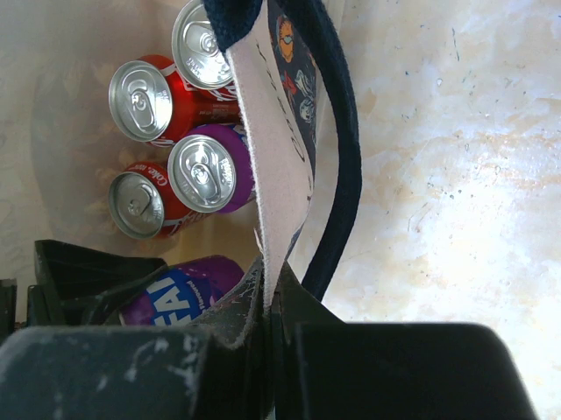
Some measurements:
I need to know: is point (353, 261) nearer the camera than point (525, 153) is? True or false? False.
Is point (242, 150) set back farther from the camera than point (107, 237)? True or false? False.
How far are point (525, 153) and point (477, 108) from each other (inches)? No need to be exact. 2 inches.
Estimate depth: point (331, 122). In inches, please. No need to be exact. 12 inches.
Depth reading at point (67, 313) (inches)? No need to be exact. 6 inches.
